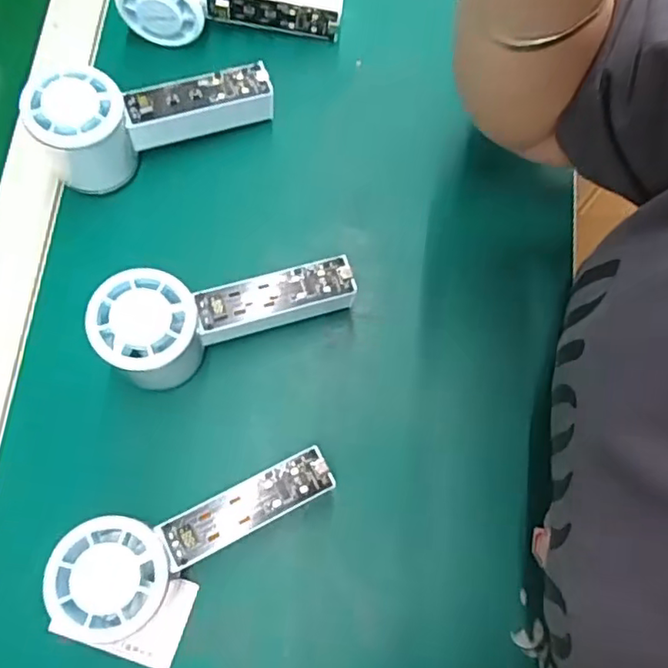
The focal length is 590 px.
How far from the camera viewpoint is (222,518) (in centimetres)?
31.0

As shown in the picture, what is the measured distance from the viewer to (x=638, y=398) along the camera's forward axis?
228 mm

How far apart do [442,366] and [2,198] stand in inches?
12.08

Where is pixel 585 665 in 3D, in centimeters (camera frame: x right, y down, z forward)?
(10.4, 13.7, 23.4)

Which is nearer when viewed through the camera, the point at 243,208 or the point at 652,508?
the point at 652,508

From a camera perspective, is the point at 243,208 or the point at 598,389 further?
the point at 243,208

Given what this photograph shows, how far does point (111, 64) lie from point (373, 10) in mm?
218

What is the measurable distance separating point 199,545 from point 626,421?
0.22 m

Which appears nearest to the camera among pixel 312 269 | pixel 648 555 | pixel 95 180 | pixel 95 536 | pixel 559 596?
pixel 648 555

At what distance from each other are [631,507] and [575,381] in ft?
0.22

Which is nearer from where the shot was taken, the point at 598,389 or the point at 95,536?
the point at 598,389

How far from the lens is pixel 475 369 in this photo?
1.266ft

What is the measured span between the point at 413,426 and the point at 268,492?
0.12 meters

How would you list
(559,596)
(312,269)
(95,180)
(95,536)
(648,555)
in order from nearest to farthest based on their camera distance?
(648,555) → (559,596) → (95,536) → (312,269) → (95,180)

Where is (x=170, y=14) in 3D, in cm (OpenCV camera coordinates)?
(-11.0, -21.5, 40.8)

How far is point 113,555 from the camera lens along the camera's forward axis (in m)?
0.29

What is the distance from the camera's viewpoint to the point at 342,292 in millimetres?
354

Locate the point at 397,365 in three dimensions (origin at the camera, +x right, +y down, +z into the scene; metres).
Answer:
(0.042, 0.022, 0.388)

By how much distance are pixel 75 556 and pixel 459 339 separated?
0.26m

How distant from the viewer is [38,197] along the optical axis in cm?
39.4

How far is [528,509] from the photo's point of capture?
0.36 metres

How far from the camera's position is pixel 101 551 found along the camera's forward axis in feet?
0.94

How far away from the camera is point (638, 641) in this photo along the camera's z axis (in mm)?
209
